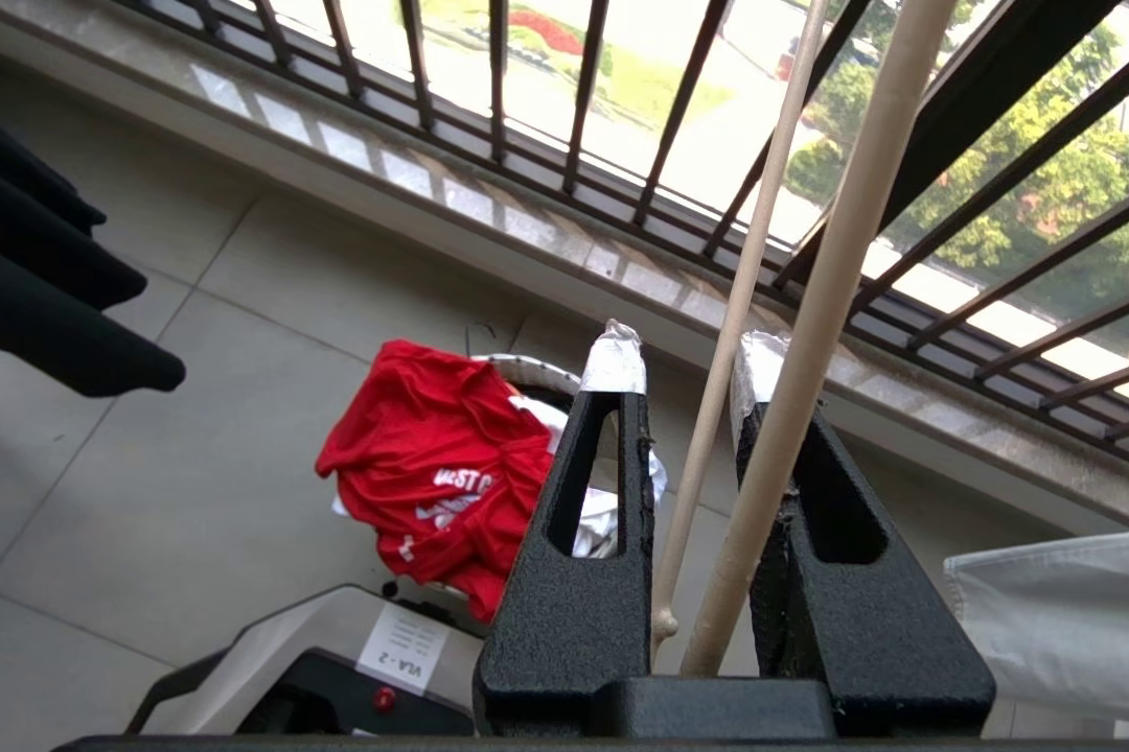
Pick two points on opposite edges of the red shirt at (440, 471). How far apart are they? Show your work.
Actual span ~ 30.9 cm
Edges: (389, 565), (496, 370)
Span in the image = sqrt((496 - 389)**2 + (565 - 370)**2) = 222 px
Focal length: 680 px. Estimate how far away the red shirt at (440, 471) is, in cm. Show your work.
Depth = focal length * actual span / span in the image = 680 * 30.9 / 222 = 94.6 cm
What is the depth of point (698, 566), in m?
1.32
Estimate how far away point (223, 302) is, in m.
1.33
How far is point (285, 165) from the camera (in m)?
1.27
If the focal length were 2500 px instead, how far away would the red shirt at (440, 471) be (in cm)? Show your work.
Depth = focal length * actual span / span in the image = 2500 * 30.9 / 222 = 348.0 cm
